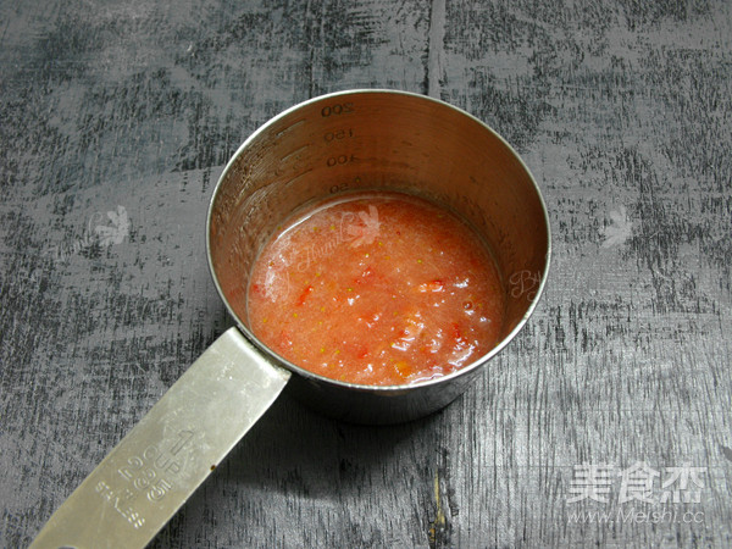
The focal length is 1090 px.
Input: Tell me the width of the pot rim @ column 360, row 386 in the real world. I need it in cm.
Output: 7.6
